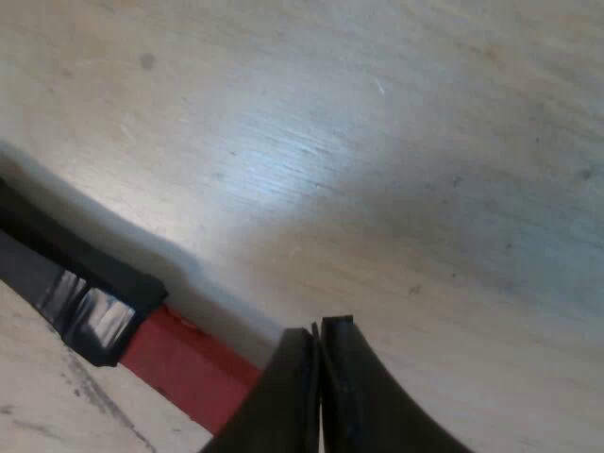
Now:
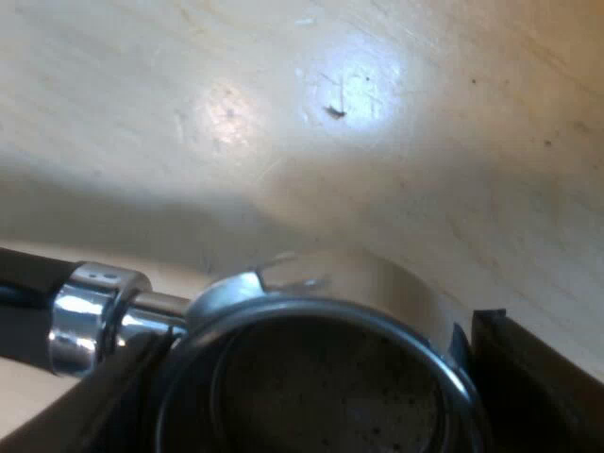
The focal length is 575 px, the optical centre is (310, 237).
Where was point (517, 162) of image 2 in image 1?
[23, 109]
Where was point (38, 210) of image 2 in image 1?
out of view
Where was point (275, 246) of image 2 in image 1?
out of view
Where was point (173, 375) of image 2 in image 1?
out of view
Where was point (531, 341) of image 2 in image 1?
on the gripper
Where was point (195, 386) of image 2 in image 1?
out of view
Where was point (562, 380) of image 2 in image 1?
on the gripper
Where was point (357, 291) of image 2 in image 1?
out of view
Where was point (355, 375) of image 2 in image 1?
out of view
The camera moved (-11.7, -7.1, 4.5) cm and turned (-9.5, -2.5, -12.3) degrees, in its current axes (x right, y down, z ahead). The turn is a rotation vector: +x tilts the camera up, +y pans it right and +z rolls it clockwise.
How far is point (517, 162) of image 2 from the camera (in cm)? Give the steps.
Match in image 1: (23, 109)
Lens distortion: small
With the camera's turn undone = (23, 109) rotated by (9.5, 2.5, 12.3) degrees = (82, -51)
Parallax in x = 82 - 517 = -435 px
Pixels from centre = 82 - 310 = -228 px
Depth = (focal length * move right - pixels from centre * move ahead) / parallax = (575 * (-11.7) - (-228) * 4.5) / (-435) = (-6727.5 - (-1026)) / (-435) = -5701.5 / (-435) = 13.1 cm
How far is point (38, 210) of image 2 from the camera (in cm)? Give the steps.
Match in image 1: out of view, so can't triangulate
Depth ≈ 16.5 cm
